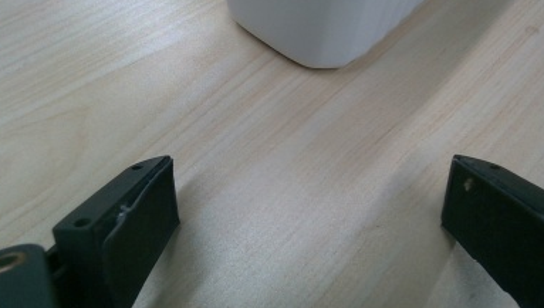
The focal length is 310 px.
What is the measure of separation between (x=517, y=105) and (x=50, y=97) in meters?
0.232

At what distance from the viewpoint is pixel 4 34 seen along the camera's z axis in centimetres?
17.6

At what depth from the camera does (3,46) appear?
0.564ft

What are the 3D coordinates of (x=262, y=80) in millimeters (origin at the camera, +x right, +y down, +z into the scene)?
(-5, -38, 158)

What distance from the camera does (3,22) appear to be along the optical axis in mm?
181

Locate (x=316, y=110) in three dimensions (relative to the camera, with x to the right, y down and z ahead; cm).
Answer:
(2.1, -2.1, 14.8)

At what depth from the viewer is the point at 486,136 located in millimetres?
140

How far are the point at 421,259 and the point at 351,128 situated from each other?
62 millimetres

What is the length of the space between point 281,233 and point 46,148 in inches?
4.47

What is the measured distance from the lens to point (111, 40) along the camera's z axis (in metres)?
0.173

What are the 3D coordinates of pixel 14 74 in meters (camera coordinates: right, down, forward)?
(-0.134, -0.041, 0.162)

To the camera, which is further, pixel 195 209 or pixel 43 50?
pixel 43 50

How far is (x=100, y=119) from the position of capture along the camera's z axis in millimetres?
148

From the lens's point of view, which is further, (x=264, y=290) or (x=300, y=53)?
(x=300, y=53)

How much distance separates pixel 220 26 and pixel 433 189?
140mm

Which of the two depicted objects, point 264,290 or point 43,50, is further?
point 43,50

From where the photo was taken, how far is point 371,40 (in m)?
0.153

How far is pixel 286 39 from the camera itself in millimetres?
151

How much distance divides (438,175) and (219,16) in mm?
145

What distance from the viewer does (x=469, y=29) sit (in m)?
0.173

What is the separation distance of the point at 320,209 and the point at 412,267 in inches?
1.60
